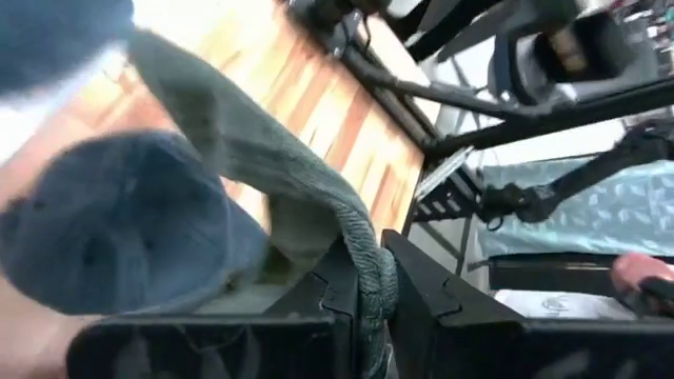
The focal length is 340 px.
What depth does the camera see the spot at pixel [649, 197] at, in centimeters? Its depth is about 188.6 cm.
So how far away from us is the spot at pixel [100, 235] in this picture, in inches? The camera is 11.7 in from the spot at pixel [100, 235].
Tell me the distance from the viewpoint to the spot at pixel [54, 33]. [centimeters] Around 21.2 cm.
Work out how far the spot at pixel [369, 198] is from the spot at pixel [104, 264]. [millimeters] Looks like 426 mm.
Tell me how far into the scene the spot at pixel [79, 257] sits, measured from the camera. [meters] Estimated at 0.287 m.
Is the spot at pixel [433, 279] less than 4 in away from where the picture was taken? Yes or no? yes
